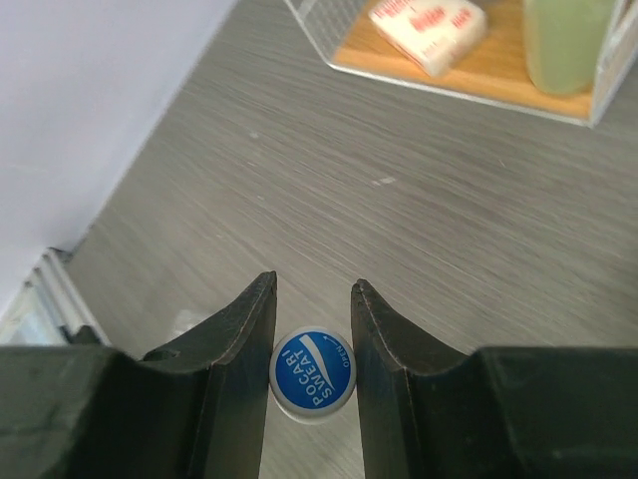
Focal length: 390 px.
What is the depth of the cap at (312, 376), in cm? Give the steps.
Physical size ≈ 2.9 cm
Opposite edges: (312, 326), (312, 422)
Size in the image = 422 − 326 = 96 px
Distance = focal length × physical size / size in the image = 390 × 2.9 / 96 = 11.8 cm
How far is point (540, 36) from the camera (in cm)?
28.8
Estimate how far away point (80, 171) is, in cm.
65.9
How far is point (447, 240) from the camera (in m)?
0.357
